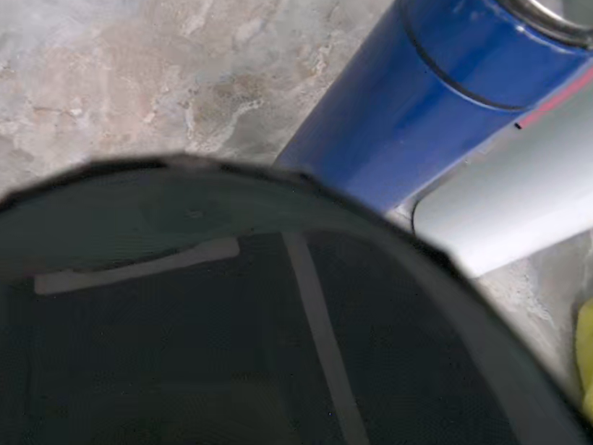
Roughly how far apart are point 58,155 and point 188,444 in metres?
0.302

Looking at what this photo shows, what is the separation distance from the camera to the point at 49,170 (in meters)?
0.300

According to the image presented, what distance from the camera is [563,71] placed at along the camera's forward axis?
173 mm

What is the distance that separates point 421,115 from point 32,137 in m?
0.251

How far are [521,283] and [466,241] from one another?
8.5cm

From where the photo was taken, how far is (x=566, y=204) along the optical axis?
31.4 cm

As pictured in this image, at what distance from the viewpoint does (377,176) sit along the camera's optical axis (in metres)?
0.231

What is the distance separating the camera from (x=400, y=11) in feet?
0.620

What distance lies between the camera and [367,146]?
22.1 cm

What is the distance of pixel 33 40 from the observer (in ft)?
1.072

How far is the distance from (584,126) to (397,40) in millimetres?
145

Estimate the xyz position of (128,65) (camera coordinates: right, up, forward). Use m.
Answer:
(-0.131, 0.115, 0.354)

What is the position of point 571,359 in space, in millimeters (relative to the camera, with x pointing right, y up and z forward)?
(189, -89, 424)

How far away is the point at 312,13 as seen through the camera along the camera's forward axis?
453 millimetres

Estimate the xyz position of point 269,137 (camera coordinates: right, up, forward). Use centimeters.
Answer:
(-2.3, 6.2, 38.4)

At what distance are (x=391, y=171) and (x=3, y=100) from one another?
263 millimetres

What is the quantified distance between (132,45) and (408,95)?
0.255 metres

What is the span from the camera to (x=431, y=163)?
21.9 centimetres
